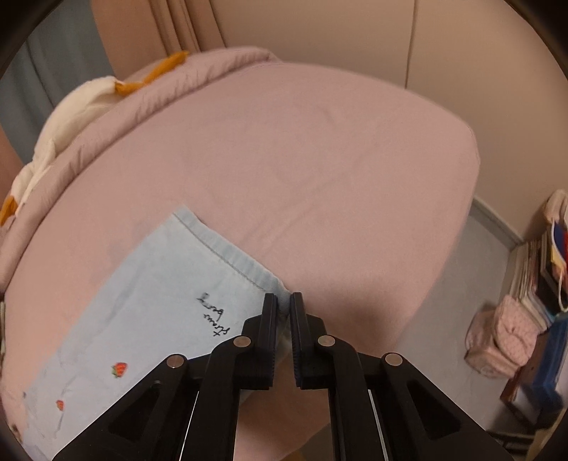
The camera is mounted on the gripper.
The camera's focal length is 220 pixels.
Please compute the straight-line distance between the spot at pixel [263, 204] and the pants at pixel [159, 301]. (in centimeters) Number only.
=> 12.4
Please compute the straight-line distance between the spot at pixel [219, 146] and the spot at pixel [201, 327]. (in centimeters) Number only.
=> 22.0
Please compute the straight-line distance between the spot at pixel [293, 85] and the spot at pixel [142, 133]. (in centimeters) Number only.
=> 33.4
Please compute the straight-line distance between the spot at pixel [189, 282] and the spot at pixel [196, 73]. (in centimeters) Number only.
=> 61.0
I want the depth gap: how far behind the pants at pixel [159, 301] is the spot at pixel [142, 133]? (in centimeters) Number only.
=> 21.1
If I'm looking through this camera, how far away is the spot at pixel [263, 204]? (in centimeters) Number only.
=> 19.4
